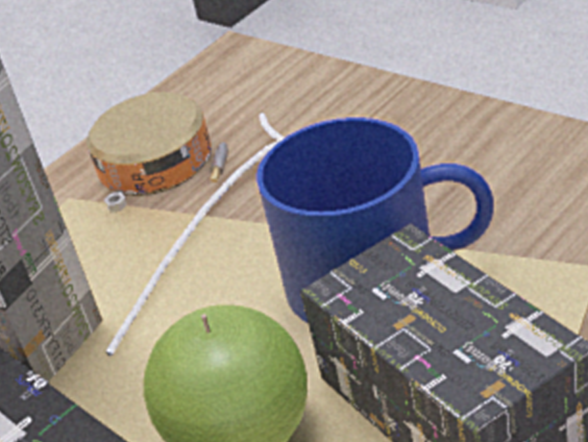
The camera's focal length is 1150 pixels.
Input: Let me know the depth of the box seen at (454, 369). Reply in plain English.
Output: Somewhere near 52.2 cm.
Input: Let me know the depth of pixel (223, 402). Reply in plain English.
Output: Somewhere near 53.7 cm.
Input: Let me know the depth of pixel (448, 243). Reply in plain English.
Output: Somewhere near 65.6 cm.
Input: Let me know the depth of pixel (183, 139). Reply in plain English.
Output: Somewhere near 78.0 cm.
Input: Let me know the depth of pixel (360, 196). Reply in plain English.
Output: Somewhere near 69.4 cm.
Input: Let me know the depth of pixel (252, 206). Reply in plain English.
Output: Somewhere near 76.2 cm.
Input: Camera-to-pixel (47, 344) range? Reply in plain English.
Output: Estimated at 65.1 cm.
Input: how far away is pixel (43, 114) from the camera in this shot
Reply in plain English.
Output: It's 231.5 cm away.
